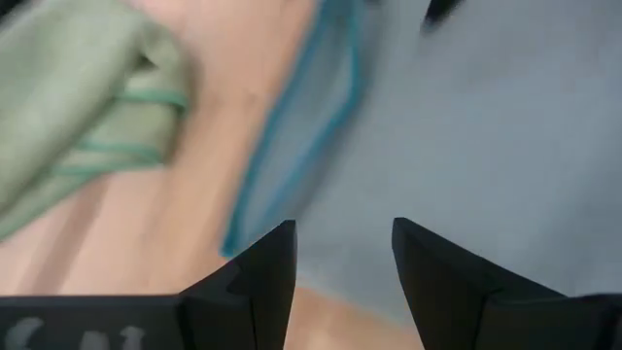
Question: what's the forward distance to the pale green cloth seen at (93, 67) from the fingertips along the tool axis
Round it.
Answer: 12 cm

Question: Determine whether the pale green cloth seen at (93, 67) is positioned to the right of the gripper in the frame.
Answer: no

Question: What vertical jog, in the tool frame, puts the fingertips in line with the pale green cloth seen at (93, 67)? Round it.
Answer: up: 5 cm

